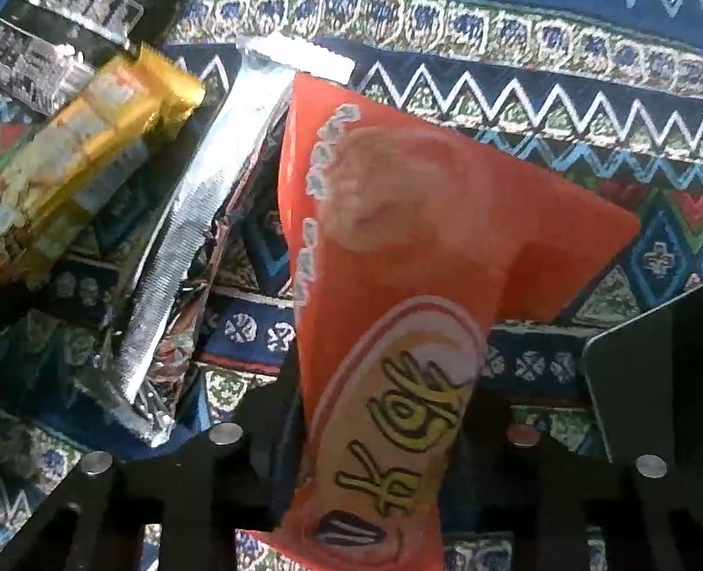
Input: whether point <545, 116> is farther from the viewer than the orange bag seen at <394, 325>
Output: yes
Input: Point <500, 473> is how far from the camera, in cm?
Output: The camera is 7.2 centimeters from point <500, 473>.
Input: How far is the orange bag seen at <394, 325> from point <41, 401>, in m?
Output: Looks like 0.166 meters.
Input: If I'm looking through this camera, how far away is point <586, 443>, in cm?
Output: I'd estimate 13.3 centimeters.
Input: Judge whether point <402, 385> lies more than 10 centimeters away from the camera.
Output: no
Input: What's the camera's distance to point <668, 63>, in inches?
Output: It's about 5.3 inches away.
